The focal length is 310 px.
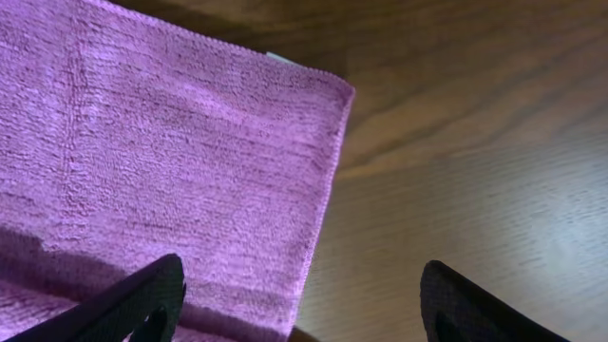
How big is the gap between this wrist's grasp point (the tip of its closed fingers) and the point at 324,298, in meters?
0.118

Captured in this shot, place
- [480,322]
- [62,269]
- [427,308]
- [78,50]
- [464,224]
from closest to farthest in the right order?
[480,322] < [427,308] < [78,50] < [62,269] < [464,224]

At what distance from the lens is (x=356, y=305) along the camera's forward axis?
0.204 metres

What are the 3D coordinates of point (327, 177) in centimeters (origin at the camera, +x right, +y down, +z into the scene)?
(1.5, 0.4, 17.8)

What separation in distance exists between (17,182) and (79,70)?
68 millimetres

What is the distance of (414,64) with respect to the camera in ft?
0.561

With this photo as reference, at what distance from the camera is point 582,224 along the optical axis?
0.693 feet

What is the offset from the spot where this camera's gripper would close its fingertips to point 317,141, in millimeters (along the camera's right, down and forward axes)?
(9, -51, 76)

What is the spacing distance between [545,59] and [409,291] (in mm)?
165

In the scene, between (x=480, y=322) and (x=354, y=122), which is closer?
(x=480, y=322)

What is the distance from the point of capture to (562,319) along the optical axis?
23.0 centimetres

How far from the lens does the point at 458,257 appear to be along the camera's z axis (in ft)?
0.674

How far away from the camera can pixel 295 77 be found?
0.155 meters

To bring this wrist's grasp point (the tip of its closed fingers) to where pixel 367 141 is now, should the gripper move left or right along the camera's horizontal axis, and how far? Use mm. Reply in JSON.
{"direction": "right", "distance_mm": 38}

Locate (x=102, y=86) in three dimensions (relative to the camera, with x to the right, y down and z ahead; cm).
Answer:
(-9.9, -4.1, 15.3)

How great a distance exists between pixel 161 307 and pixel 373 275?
0.150 metres

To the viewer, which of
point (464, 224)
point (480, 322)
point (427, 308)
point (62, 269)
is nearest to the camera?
point (480, 322)

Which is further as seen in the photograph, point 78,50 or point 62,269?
point 62,269

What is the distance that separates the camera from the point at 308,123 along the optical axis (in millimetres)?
166

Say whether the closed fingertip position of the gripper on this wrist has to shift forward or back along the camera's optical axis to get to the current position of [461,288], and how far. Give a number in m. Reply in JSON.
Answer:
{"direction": "back", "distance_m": 0.020}

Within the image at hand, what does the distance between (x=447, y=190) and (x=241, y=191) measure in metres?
0.127

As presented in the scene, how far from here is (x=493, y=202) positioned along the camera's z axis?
19.9 centimetres

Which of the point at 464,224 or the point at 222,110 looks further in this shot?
the point at 464,224

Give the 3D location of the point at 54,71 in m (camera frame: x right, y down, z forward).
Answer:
(-0.119, -0.047, 0.148)

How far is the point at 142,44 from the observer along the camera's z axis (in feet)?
0.482

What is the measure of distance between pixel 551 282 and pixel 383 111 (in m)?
0.182
